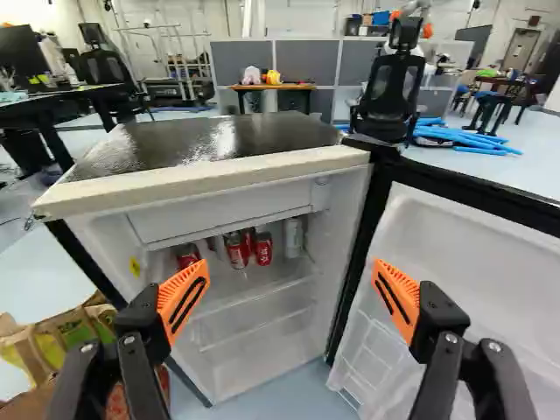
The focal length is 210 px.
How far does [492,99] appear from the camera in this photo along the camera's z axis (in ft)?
9.060

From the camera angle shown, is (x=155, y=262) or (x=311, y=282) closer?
(x=155, y=262)

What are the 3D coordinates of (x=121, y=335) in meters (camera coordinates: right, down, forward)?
(-0.083, 0.058, 0.101)

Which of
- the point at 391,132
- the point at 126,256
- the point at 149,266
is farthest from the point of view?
the point at 391,132

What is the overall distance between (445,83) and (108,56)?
3.867 metres

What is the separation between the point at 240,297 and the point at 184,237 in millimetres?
243

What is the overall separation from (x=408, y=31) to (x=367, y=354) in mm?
1800

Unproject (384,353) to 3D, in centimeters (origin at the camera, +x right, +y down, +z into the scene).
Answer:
(19.5, 27.5, 42.1)

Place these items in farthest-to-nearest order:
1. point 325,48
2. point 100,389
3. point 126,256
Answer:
point 325,48 → point 126,256 → point 100,389

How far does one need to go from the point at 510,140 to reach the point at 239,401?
177.06 inches

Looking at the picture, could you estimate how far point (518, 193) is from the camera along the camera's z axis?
230mm

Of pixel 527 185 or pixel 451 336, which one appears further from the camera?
pixel 527 185

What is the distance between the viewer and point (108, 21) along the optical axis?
488.8cm

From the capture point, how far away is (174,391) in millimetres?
702

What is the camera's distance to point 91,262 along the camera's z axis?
265mm

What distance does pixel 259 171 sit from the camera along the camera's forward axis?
28.1 cm

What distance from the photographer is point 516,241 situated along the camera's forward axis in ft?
0.798

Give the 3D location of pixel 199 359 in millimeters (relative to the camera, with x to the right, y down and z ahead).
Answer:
(-258, 410, 603)

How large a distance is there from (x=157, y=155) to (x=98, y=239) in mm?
139

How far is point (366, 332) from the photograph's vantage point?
431 mm

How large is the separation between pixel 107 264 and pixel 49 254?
1.533 m

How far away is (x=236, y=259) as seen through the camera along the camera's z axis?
61.8 cm
